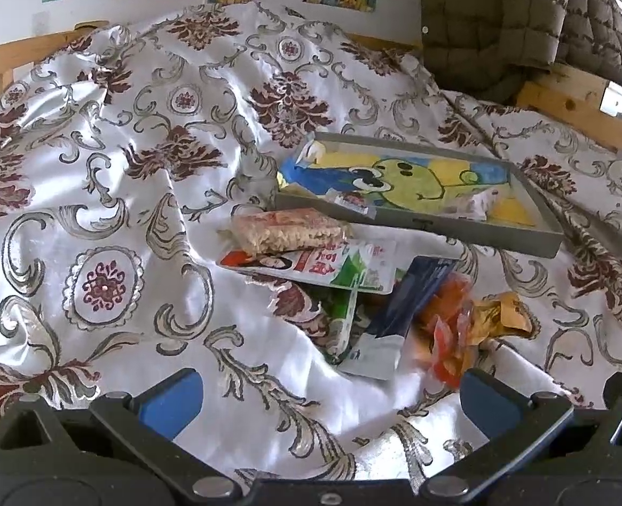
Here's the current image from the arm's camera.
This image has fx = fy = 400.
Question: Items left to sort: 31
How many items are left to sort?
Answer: 31 items

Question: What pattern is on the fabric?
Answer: Flowers and curling scrolls

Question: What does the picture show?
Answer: A robot gripper faces a pile of packets and a grey tray with a colourful cartoon-like design inside, all on a patterned fabric.

Question: Say which is more distant from the camera: the golden wrapper seen at (x=500, y=316) or the surface at (x=203, y=48).
Answer: surface at (x=203, y=48)

Question: How much farther off is the surface at (x=81, y=79) than the dark blue packet seen at (x=401, y=316)? Report lengths in cm. Number only.
Answer: 29.6

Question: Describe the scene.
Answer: A shiny, pale patterned fabric is spread out under a grey tray and a pile of assorted packets and wrappers. Two gripper fingers with blue pads reach in from the bottom, and wooden parts and a dark quilted item are visible at the back.

Question: Depth comparison between the grey tray seen at (x=530, y=239) and the point seen at (x=497, y=3): which is farther?
Answer: point seen at (x=497, y=3)

Question: How far off is the surface at (x=174, y=156) from whoever took this picture? Report lengths in cm. Number only.
Answer: 53.4

